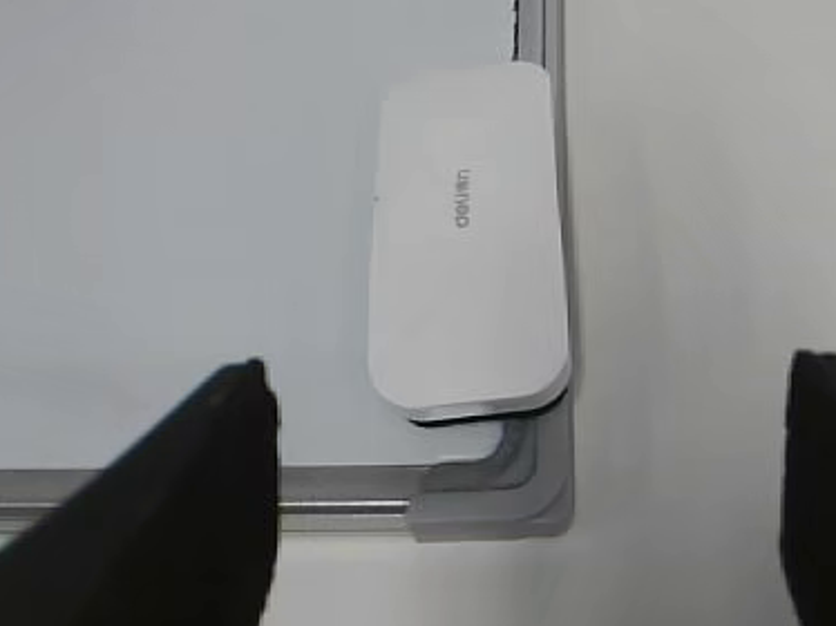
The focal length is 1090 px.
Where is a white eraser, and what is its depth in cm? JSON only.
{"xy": [470, 343], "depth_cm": 31.7}
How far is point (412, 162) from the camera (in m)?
0.362
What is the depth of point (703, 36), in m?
0.435
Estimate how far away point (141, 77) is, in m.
0.433
